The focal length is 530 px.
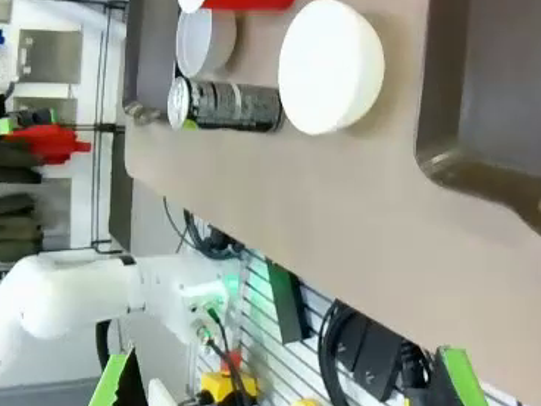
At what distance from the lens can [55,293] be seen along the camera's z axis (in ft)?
2.692

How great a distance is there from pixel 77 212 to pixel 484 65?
13.550 ft

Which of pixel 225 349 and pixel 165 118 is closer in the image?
pixel 165 118

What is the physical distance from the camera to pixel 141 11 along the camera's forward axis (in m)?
0.934

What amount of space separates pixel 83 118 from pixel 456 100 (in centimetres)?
394.4

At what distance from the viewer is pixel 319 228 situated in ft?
1.690

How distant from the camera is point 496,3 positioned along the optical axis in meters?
0.326

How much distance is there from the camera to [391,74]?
1.388 ft

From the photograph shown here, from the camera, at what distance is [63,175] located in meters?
3.978

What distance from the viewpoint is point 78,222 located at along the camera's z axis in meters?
4.130

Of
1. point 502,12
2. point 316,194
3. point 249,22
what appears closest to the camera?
point 502,12

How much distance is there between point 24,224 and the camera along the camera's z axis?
3892 mm

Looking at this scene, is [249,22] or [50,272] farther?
[50,272]

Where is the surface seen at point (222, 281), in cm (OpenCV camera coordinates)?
(-8.8, 14.4, 97.2)

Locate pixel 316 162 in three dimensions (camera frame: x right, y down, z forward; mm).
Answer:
(45, -39, 516)

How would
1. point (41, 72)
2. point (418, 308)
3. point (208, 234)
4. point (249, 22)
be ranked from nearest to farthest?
point (418, 308) < point (249, 22) < point (208, 234) < point (41, 72)

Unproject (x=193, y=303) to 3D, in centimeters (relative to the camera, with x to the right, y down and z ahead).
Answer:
(-14.0, 18.2, 95.1)

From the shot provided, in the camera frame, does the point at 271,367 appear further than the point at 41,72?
No

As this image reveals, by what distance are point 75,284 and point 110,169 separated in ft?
11.268

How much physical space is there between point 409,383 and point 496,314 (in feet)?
0.787

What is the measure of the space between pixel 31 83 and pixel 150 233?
1.476 m

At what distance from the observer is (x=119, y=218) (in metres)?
4.165

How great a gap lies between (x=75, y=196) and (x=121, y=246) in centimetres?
54.6
